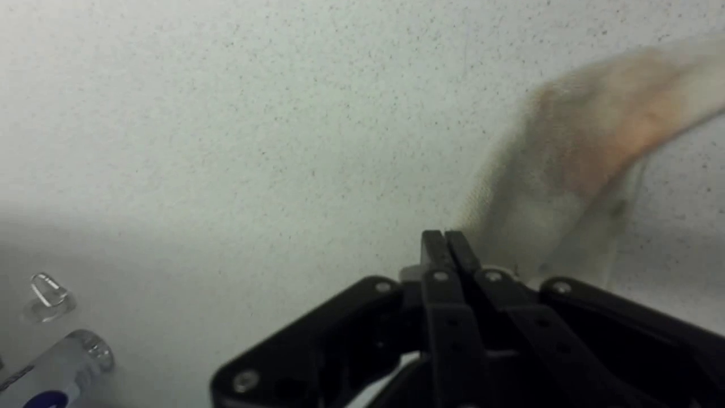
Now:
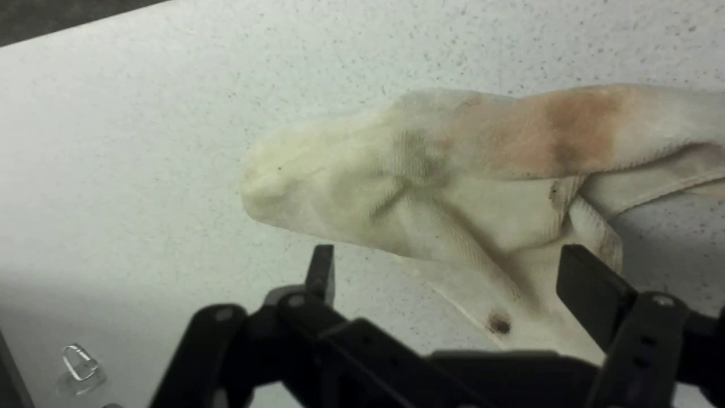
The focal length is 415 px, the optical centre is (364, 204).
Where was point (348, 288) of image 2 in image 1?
[324, 222]
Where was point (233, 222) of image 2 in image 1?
[221, 161]
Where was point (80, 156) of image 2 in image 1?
[61, 89]
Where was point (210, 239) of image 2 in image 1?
[197, 175]
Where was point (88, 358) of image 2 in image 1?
[57, 286]
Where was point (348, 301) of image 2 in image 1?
[323, 232]
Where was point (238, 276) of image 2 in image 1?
[222, 210]
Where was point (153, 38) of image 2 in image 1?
out of view
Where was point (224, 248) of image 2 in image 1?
[210, 184]
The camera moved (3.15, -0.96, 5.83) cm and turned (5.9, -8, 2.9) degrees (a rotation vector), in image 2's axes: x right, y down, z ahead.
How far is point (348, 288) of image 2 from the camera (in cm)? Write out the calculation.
In image 1: (324, 222)
Lens distortion: small
Without the rotation = (324, 222) rotated by (-5.9, 8, -2.9) degrees = (384, 266)
Disparity in x = 384 − 348 = 36 px
Pixels from centre = 384 − 364 = 20 px
Depth = (focal length × move right − pixels from centre × move ahead) / disparity = (415 × 3.15 − 20 × 5.83) / 36 = (1307.25 − 116.6) / 36 = 1190.65 / 36 = 33.1 cm
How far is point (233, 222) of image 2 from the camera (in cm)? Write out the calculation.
In image 1: (221, 161)
Lens distortion: small
Without the rotation = (221, 161) rotated by (-5.9, 8, -2.9) degrees = (283, 210)
Disparity in x = 283 − 233 = 50 px
Pixels from centre = 283 − 364 = -81 px
Depth = (focal length × move right − pixels from centre × move ahead) / disparity = (415 × 3.15 − (-81) × 5.83) / 50 = (1307.25 − (-472.23)) / 50 = 1779.48 / 50 = 35.6 cm
